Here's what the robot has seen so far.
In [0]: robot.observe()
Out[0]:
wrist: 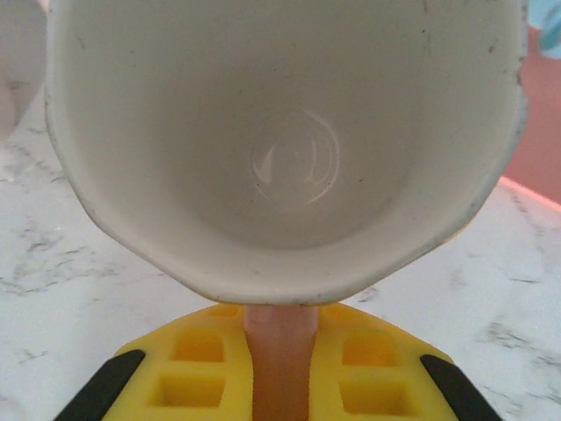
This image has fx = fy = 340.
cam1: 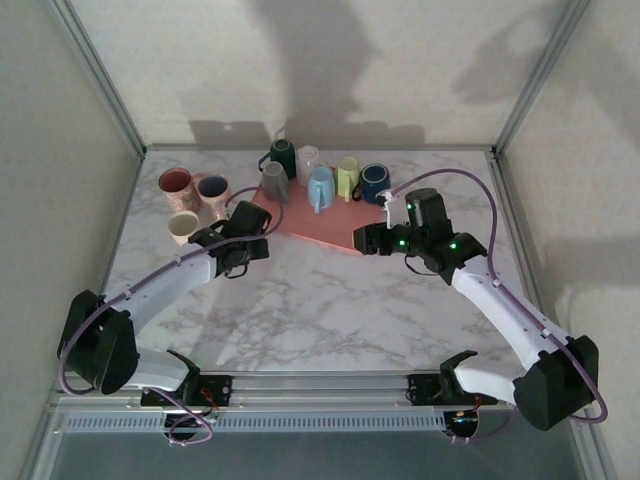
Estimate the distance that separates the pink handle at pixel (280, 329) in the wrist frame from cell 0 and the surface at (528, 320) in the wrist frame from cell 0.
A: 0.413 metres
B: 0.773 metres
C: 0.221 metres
C
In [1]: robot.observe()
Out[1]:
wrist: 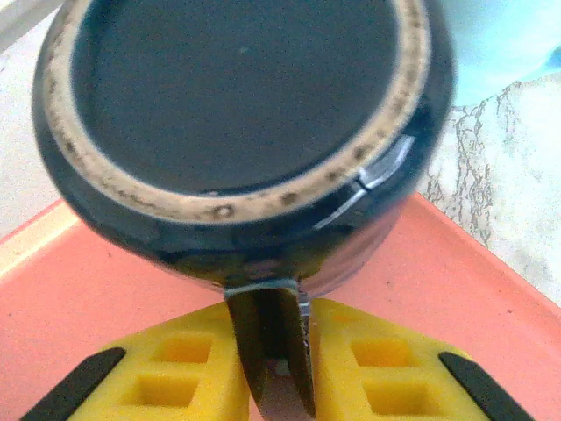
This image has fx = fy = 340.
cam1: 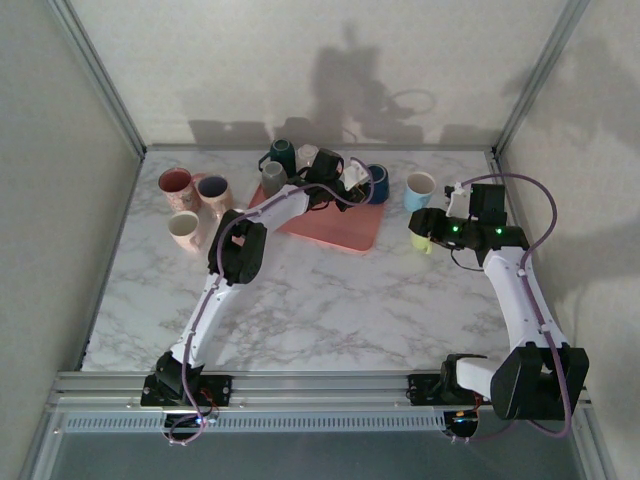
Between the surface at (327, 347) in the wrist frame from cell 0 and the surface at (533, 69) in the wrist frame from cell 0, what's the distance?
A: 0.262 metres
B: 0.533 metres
A
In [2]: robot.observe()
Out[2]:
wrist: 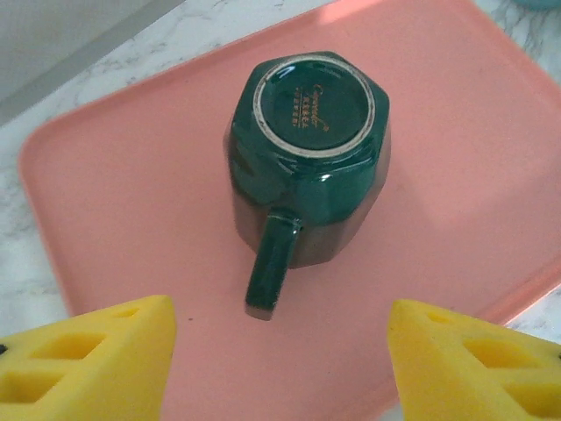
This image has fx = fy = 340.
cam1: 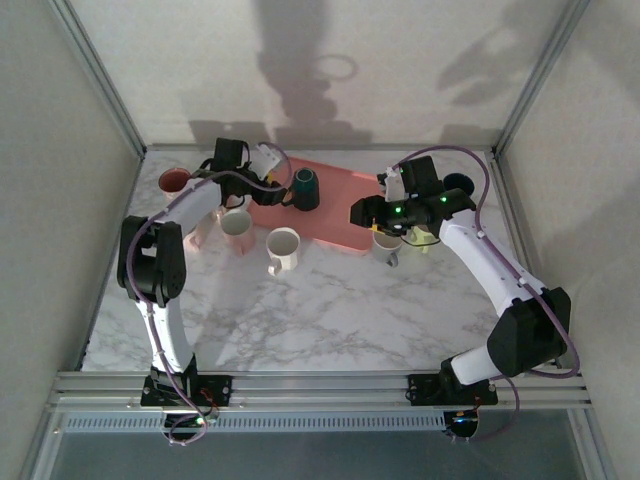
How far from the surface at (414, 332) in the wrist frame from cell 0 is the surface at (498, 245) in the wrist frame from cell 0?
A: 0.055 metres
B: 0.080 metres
B
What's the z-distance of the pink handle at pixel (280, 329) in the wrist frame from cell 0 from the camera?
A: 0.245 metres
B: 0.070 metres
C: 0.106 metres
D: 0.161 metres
B
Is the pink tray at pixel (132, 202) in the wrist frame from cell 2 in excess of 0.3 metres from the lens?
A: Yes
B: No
B
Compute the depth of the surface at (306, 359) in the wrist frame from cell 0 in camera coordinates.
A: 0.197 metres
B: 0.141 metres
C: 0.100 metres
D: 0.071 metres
D
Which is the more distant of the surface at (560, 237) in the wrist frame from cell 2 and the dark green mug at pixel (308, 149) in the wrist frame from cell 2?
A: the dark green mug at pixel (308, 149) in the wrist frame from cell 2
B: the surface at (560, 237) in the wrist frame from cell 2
B
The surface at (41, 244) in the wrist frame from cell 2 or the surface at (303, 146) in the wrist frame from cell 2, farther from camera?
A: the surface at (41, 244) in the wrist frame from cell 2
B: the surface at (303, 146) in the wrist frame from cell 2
A
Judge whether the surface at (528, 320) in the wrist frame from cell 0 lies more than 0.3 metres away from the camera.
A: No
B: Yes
A
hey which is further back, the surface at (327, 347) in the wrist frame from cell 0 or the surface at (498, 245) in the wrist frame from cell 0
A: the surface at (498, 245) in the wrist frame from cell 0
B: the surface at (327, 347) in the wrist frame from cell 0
A
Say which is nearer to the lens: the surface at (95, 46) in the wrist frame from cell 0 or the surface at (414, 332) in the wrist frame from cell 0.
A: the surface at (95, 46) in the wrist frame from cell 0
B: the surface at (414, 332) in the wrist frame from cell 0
A
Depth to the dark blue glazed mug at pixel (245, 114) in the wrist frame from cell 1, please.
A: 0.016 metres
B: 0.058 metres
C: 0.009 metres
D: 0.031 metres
B
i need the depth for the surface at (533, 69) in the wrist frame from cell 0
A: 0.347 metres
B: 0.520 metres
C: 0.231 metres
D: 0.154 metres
C
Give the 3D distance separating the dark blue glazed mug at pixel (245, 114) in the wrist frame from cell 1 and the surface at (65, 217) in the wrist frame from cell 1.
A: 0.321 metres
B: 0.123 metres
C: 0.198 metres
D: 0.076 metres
B
